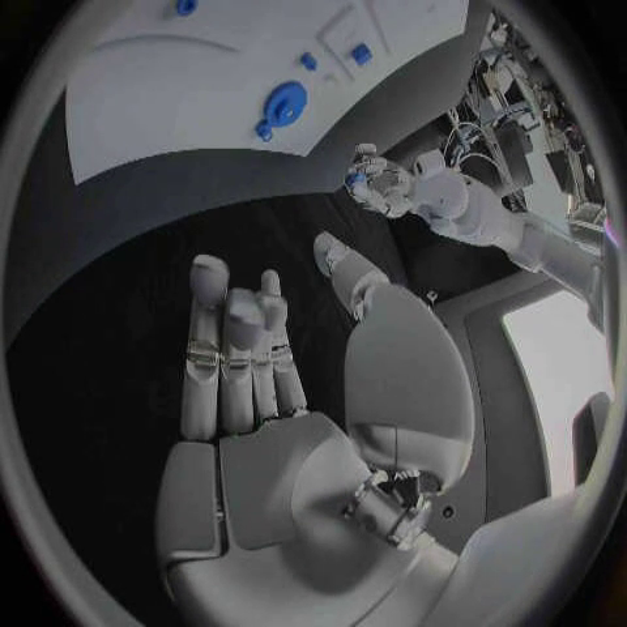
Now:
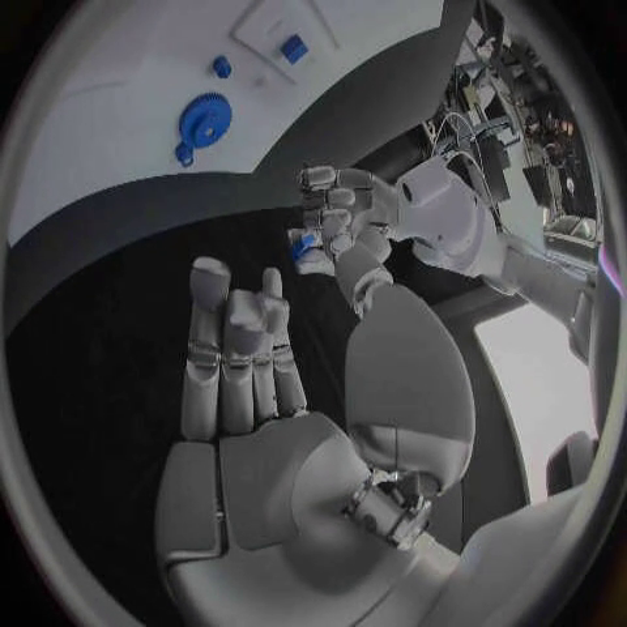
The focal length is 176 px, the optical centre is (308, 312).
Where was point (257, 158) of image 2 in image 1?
[314, 143]
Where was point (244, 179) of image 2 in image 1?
[298, 162]
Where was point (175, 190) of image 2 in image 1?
[244, 164]
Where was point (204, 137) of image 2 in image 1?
[285, 117]
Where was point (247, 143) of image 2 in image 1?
[309, 127]
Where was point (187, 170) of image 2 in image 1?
[260, 146]
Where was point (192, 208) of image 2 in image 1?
[252, 185]
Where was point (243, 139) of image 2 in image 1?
[307, 124]
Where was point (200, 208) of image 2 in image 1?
[258, 186]
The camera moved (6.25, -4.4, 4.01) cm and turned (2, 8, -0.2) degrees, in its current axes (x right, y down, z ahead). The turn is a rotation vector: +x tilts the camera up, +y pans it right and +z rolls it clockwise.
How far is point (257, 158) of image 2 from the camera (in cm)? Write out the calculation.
Match in image 1: (314, 143)
Lens distortion: too large to triangulate
Depth by eye ≈ 26.9 cm
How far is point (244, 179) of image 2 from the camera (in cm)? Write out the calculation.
Match in image 1: (298, 162)
Lens distortion: too large to triangulate
Depth by eye ≈ 31.7 cm
